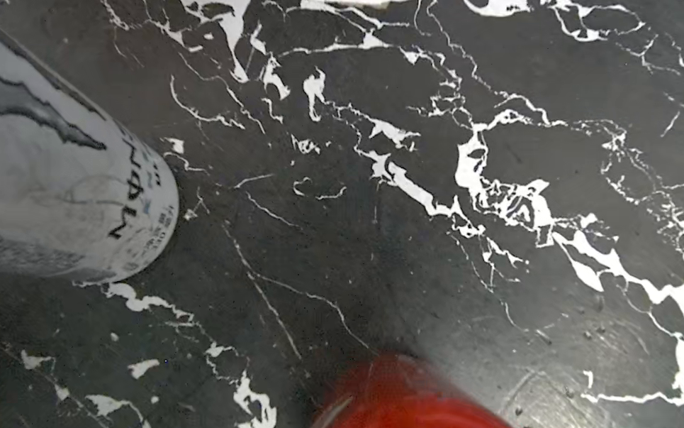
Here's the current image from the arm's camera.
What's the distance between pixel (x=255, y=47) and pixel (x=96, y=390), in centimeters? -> 15.0 centimeters
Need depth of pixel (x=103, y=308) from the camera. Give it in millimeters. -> 205 millimeters
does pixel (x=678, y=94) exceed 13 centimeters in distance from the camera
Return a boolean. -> True
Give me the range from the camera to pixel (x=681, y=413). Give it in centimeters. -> 18.7 centimeters
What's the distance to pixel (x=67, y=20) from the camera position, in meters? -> 0.228 meters
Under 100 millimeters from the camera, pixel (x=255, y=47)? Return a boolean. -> False
